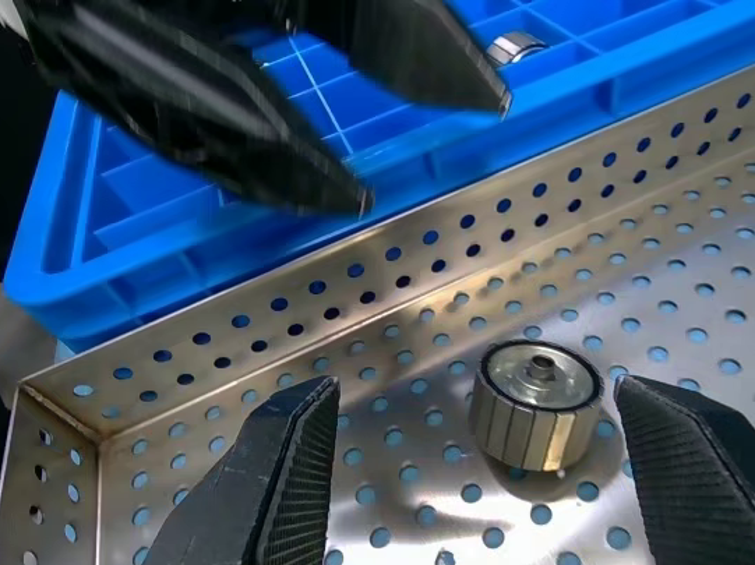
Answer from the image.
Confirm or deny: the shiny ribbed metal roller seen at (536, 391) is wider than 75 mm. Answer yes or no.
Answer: no
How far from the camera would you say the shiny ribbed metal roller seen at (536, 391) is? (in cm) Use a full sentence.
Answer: The depth of the shiny ribbed metal roller seen at (536, 391) is 15.0 cm.
